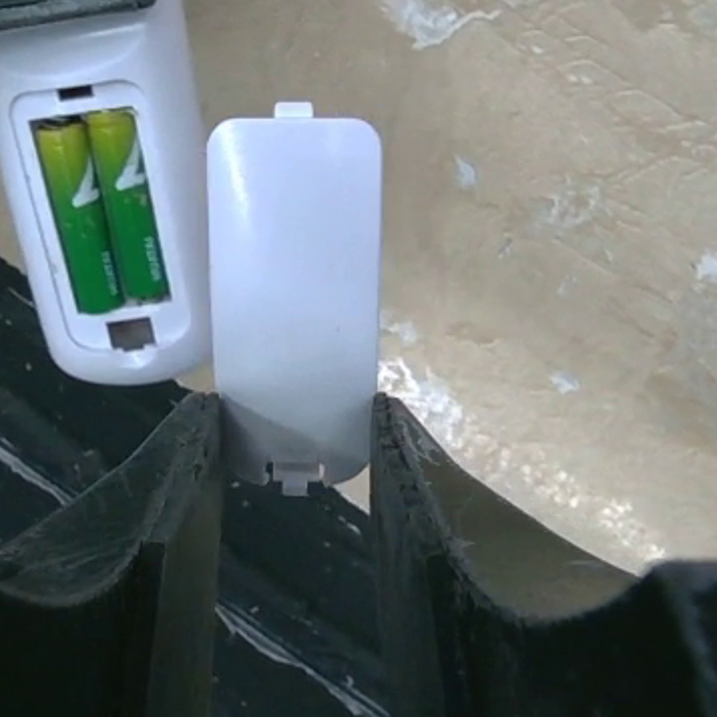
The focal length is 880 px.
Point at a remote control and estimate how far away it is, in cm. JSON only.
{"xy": [91, 131], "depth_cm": 17.7}
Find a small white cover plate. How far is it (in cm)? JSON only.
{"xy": [298, 274], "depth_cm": 14.0}
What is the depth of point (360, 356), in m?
0.142
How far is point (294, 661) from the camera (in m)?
0.299
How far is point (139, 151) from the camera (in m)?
0.181
